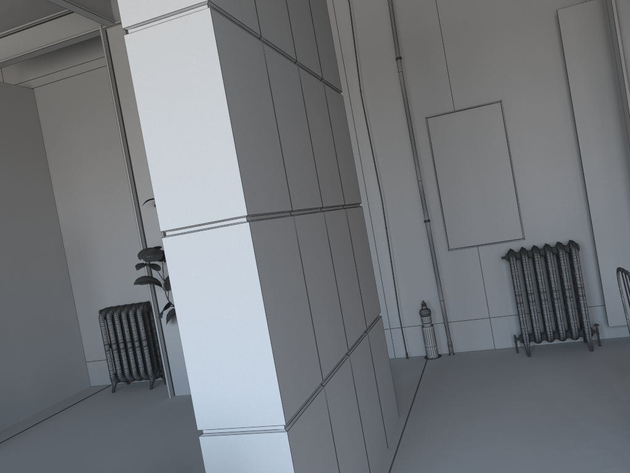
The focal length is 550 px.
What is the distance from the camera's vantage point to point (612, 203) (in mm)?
4795

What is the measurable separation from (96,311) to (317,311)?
4904mm

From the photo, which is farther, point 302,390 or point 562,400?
point 562,400

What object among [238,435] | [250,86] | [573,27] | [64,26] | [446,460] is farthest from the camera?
[64,26]

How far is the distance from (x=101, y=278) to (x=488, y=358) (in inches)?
179

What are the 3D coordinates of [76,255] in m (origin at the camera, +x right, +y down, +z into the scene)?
(-2.95, 0.23, 6.74)

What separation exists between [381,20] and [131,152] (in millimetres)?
2871

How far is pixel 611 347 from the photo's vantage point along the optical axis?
4.78 metres

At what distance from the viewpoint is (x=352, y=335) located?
3.19 m

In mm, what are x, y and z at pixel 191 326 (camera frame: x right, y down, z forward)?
(-497, 359, 2189)

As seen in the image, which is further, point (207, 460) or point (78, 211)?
point (78, 211)

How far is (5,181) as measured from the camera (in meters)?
6.11

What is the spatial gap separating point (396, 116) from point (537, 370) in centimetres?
270

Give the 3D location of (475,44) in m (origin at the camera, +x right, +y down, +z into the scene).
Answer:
(1.52, -1.82, 5.18)

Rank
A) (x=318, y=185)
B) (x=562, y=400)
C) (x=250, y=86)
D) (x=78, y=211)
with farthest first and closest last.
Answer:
(x=78, y=211), (x=562, y=400), (x=318, y=185), (x=250, y=86)

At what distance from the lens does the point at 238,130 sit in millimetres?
2120

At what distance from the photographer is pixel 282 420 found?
210cm

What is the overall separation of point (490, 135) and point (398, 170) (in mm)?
934

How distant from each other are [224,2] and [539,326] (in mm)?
4326

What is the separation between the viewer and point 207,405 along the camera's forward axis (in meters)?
2.20

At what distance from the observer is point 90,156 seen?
656cm

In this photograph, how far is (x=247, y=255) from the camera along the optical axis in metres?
2.09

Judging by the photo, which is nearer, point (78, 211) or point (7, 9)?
point (7, 9)
